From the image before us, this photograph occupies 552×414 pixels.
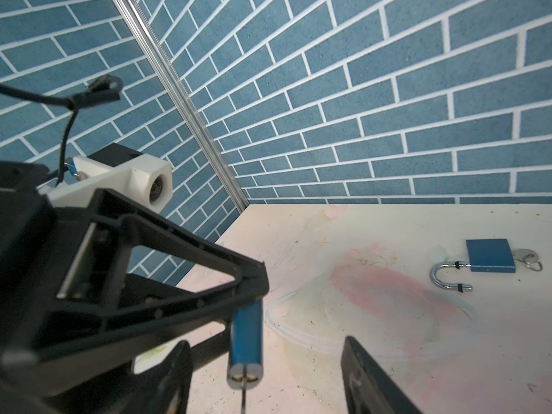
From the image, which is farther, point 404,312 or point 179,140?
point 179,140

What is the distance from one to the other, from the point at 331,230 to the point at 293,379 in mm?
265

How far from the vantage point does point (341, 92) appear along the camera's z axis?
0.410 metres

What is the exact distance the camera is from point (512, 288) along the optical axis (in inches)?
10.83

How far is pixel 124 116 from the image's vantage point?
1.778 feet

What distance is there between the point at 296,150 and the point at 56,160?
1.642ft

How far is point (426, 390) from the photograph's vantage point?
0.770 feet

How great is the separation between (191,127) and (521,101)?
0.648 meters

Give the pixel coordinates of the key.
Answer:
(243,397)

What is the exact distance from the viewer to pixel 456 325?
0.269 metres

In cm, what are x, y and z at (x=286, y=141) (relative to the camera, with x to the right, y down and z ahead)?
(2.3, -13.7, 54.0)

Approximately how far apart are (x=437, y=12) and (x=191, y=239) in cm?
37.5

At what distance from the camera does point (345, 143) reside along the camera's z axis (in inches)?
18.16

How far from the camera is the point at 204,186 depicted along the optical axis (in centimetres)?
69.8

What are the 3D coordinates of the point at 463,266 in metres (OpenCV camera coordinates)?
(0.242, 0.072, 0.316)

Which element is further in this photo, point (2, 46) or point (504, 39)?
point (2, 46)

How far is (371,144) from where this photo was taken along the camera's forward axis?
43.6cm

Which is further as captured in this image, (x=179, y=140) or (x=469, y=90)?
(x=179, y=140)
